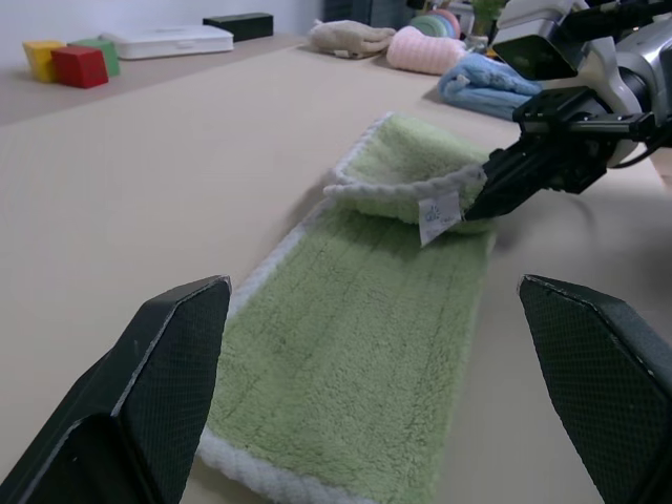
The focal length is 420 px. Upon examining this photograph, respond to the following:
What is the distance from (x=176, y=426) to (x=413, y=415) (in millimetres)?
115

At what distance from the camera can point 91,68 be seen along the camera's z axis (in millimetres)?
492

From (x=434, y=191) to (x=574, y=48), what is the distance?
10.7cm

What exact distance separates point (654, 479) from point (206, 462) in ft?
0.41

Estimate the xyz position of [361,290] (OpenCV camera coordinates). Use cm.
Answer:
(1.4, 1.9, 22.0)

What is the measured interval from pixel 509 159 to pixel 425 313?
11.9 cm

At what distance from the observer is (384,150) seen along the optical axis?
31.6 cm

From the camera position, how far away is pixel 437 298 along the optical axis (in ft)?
0.73

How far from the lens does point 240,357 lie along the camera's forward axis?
17.7cm

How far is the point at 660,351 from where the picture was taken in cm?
6.3

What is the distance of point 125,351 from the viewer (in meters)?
0.06

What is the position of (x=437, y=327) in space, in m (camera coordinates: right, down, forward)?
(0.050, 0.036, 0.205)

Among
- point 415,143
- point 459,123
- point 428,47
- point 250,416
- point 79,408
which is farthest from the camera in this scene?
point 428,47

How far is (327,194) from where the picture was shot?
0.872ft

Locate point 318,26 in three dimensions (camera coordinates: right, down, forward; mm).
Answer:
(-31, -423, 761)

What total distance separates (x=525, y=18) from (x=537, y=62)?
0.083ft

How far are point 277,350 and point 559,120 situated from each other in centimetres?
20.4

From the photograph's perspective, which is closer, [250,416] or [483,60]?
[250,416]

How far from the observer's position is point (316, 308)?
20.6 cm

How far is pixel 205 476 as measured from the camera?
13.6cm

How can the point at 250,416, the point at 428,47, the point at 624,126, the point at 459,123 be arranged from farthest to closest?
the point at 428,47
the point at 459,123
the point at 624,126
the point at 250,416

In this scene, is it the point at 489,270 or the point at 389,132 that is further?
the point at 389,132

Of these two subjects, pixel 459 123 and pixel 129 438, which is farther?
pixel 459 123
